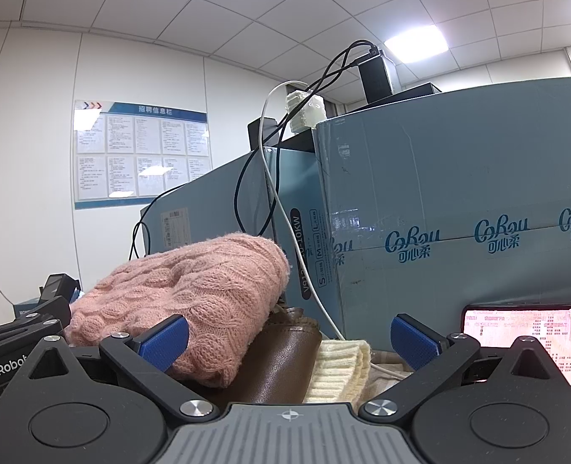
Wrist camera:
Q1. Work out whether point column 245, row 89 or the brown leather garment seen at column 277, row 366 is the more distant one. Reply in plain English.
A1. That would be point column 245, row 89.

Q2. how far is point column 245, row 89 from the brown leather garment seen at column 277, row 366 in real life
Use metres. Reply in plain English.
A2. About 3.10 m apart.

Q3. camera to point column 403, row 58 distance pls
Use metres. Reply in plain English.
A3. It's 2.87 m away.

Q4. From the camera, how far is point column 304, row 15, in metres? Reply in plain English.
A4. Somewhere near 2.10 m.

Q5. Please tell me the depth of point column 345, row 178 as seen from the camera. Use metres. Reply in plain English.
A5. Around 0.29 m.

Q6. how far apart point column 507, row 72 and point column 304, row 15
Use metres. Reply in plain English.
A6. It comes to 2.47 m.

